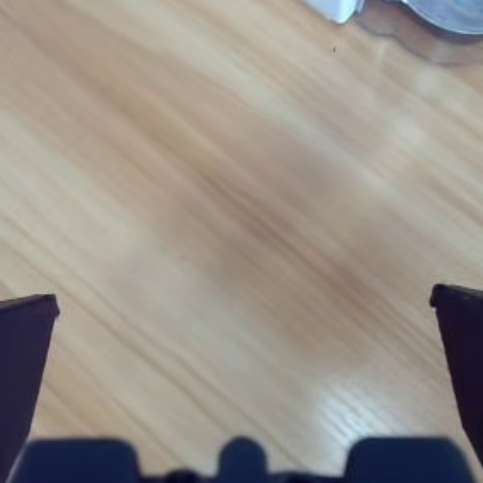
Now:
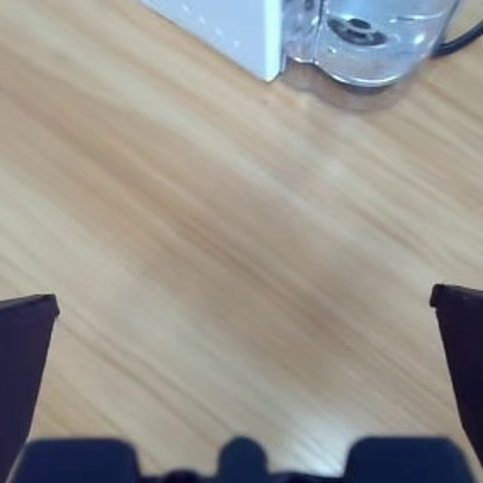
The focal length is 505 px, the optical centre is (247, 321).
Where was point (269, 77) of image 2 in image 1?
[342, 17]
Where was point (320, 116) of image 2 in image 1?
[400, 68]
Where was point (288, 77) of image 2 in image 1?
[365, 18]
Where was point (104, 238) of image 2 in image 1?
[136, 212]
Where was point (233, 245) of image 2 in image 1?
[287, 226]
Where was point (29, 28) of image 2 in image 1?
out of view
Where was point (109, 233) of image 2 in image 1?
[142, 206]
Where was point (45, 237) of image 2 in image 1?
[69, 207]
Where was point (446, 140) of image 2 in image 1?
out of view
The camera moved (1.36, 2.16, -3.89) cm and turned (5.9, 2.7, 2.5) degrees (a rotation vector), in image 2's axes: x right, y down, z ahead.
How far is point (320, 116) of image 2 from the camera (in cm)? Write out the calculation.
Same point in image 1: (400, 68)
Lens distortion: small
Corrected for the turn = (400, 68) rotated by (-5.9, -2.7, -2.5) degrees = (359, 127)
Shift in x = 359 - 320 = 39 px
Pixels from centre = 359 - 247 = 112 px
Depth = (focal length * move right - pixels from centre * move ahead) / shift = (505 * 1.36 - 112 * (-3.89)) / 39 = (686.8 - (-435.68)) / 39 = 1122.48 / 39 = 28.8 cm
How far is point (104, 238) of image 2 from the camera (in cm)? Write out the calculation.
Same point in image 1: (136, 212)
Lens distortion: small
Corrected for the turn = (136, 212) rotated by (-5.9, -2.7, -2.5) degrees = (109, 270)
Shift in y = 270 - 238 = 32 px
Pixels from centre = 270 - 321 = -51 px
Depth = (focal length * move down - pixels from centre * move ahead) / shift = (505 * 2.16 - (-51) * (-3.89)) / 32 = (1090.8 - 198.39) / 32 = 892.41 / 32 = 27.9 cm
